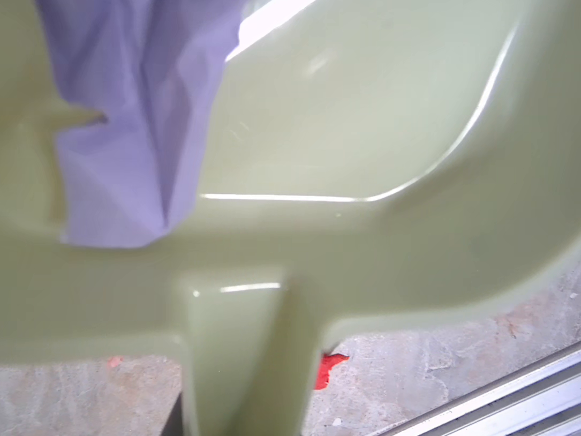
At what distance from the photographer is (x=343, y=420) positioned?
1.136ft

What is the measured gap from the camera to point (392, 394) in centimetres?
34.7

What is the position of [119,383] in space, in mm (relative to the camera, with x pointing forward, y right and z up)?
(323, -163, -147)

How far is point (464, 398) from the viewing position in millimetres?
352

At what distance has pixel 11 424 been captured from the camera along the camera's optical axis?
1.047ft

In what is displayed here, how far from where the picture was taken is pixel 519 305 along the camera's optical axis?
0.347 m

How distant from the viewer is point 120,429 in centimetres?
32.9

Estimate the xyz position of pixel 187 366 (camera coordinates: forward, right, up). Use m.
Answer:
(0.073, -0.022, -0.029)

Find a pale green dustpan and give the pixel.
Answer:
(393, 109)

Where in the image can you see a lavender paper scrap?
(137,81)

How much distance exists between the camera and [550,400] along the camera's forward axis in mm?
357

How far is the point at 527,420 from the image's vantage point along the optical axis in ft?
1.171

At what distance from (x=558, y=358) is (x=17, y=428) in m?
0.497
